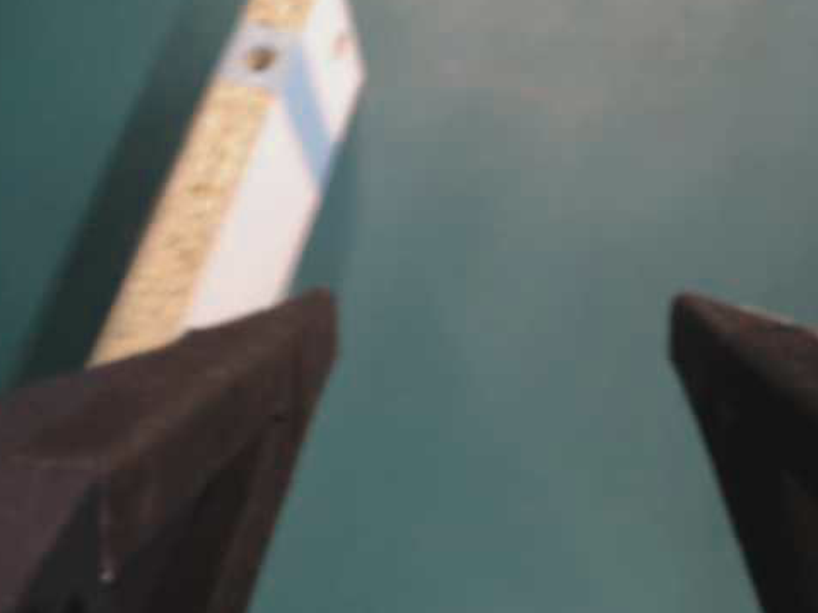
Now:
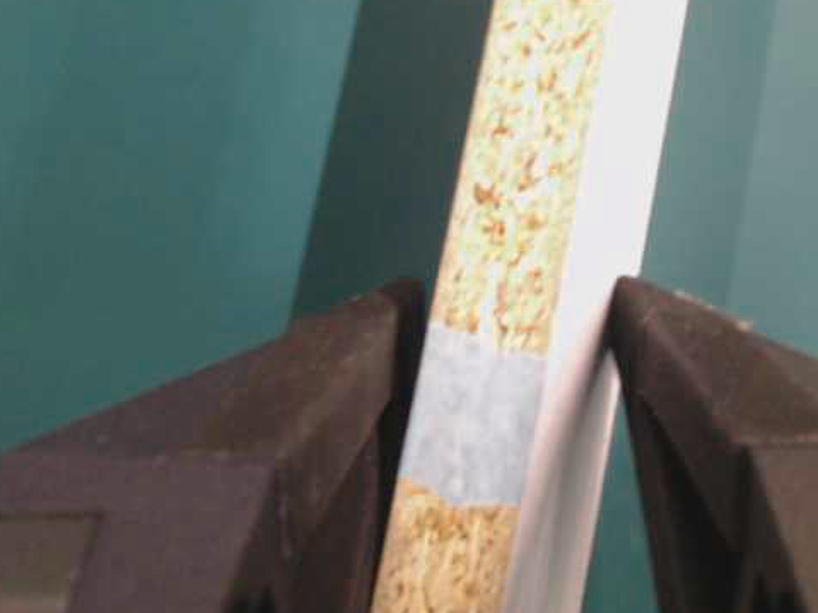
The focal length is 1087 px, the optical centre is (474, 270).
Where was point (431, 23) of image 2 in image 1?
[118, 263]
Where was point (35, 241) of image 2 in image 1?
out of view
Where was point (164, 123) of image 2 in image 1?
out of view
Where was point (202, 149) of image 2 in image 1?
out of view
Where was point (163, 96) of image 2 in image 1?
out of view
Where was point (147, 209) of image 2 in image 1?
out of view
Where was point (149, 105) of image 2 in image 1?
out of view
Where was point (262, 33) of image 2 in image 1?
out of view
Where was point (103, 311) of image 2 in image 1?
out of view
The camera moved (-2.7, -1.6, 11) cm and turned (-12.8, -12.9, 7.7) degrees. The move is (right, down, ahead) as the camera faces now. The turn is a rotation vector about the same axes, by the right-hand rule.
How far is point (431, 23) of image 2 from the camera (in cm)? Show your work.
In image 1: (118, 263)
Lens distortion: small
Without the rotation = (118, 263) rotated by (12.8, 12.9, -7.7) degrees = (356, 53)
Disparity in x = 356 − 431 = -75 px
Pixels from centre = 356 − 474 = -118 px
Depth = (focal length × move right − pixels from centre × move ahead) / disparity = (1087 × (-2.7) − (-118) × 11) / (-75) = (-2934.9 − (-1298)) / (-75) = -1636.9 / (-75) = 21.8 cm
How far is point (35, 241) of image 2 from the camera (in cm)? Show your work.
In image 1: out of view, so can't triangulate
Estimated depth ≈ 22.7 cm
